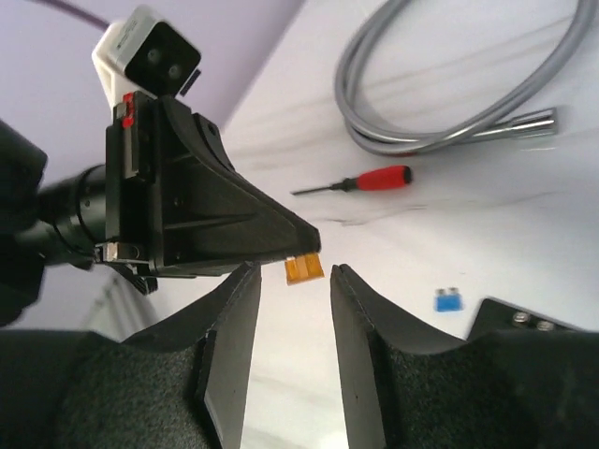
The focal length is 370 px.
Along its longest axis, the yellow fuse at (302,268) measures 1.7 centimetres.
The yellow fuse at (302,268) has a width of 1.2 centimetres.
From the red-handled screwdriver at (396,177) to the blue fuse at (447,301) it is 12.6 centimetres.
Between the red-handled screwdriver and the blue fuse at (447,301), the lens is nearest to the blue fuse.
